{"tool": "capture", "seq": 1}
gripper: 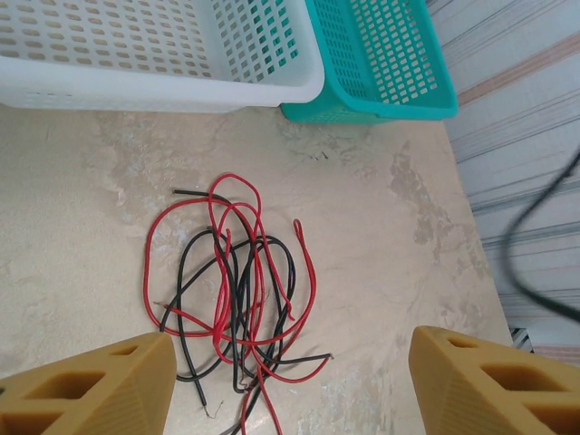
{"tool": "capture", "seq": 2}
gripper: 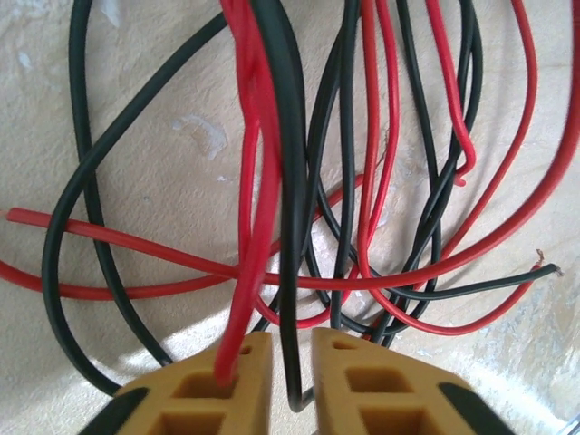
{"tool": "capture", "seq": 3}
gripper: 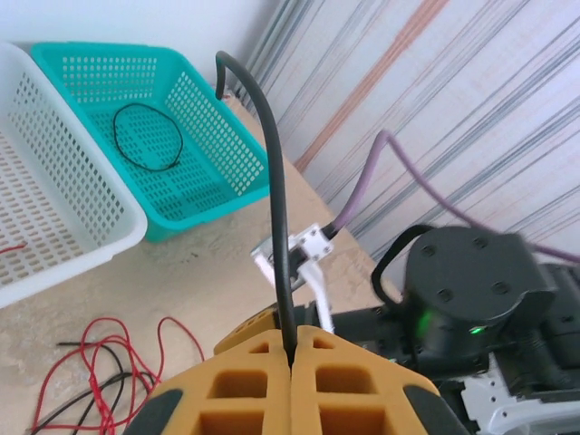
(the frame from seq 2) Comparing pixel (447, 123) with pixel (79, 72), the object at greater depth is pixel (447, 123).
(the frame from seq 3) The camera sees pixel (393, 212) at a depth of 0.803 meters.
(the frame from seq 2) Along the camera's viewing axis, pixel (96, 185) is 0.084 meters out.
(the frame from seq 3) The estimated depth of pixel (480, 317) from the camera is 0.166 meters.
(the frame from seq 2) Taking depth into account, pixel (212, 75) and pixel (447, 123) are 0.090 meters apart.
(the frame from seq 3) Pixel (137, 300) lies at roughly 0.467 meters from the camera.
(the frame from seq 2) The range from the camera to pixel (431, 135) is 0.126 meters.
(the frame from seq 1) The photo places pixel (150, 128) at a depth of 0.309 meters.
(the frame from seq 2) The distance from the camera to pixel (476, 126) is 0.139 meters.
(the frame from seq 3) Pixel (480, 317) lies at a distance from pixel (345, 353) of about 0.122 meters.
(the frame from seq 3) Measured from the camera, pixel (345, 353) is 0.076 meters away.
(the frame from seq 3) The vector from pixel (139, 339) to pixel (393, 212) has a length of 0.583 meters.
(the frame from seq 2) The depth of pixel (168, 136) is 0.091 meters.
